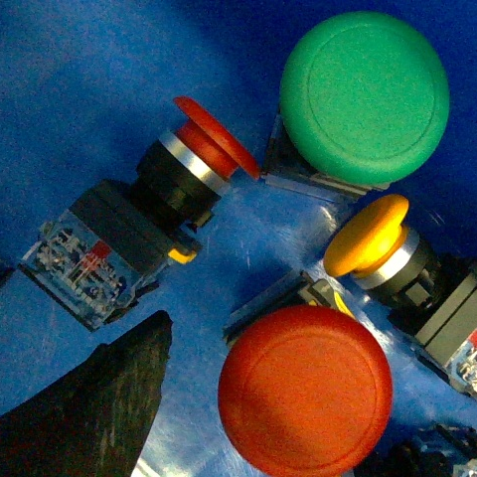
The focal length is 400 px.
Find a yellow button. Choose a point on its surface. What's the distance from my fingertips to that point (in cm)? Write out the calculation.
Where the fingertips would meet: at (332, 328), depth: about 10.2 cm
Yellow button: at (374, 234), depth: about 12.6 cm
Ahead = object depth - fingertip depth = 12.6 - 10.2 = 2.4 cm
Right of the fingertips: about 1.5 cm
Down from the fingertips: about -2.5 cm
Total distance = sqrt(ahead^2 + right^2 + down^2) = sqrt(2.4^2 + 1.5^2 + (-2.5)^2) = 3.8 cm
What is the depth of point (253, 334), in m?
0.084
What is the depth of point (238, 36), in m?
0.151
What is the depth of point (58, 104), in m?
0.150
